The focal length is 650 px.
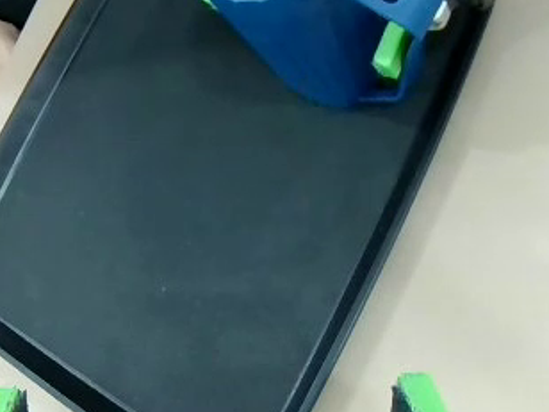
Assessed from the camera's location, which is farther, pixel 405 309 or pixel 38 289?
pixel 38 289

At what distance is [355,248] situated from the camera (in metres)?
0.32

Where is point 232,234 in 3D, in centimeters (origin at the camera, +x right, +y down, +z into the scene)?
(-2.2, 1.5, 34.3)

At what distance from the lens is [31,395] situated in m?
0.36

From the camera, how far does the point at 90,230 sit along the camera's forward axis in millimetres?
372

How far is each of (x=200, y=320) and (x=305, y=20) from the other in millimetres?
167

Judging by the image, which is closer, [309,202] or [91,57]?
[309,202]

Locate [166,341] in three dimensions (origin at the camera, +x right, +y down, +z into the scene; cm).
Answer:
(-5.7, 7.3, 33.6)

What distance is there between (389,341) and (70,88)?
0.26 m

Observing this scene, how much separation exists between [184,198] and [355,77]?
120 mm

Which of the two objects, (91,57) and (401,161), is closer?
(401,161)

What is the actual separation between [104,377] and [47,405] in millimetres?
46

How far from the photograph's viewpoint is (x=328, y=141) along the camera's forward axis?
0.34 meters

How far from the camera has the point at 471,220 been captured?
30.8 cm

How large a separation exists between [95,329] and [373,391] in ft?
0.52

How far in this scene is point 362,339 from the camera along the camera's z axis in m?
0.31

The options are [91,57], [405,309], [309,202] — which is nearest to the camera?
[405,309]

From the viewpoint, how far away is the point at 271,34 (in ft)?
0.86

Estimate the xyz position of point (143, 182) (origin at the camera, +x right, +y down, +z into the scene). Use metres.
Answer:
(-0.076, -0.014, 0.370)

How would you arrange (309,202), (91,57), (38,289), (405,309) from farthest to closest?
1. (91,57)
2. (38,289)
3. (309,202)
4. (405,309)

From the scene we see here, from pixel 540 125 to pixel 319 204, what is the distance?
0.12 metres

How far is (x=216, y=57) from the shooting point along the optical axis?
0.38 m

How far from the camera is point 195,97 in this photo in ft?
1.24
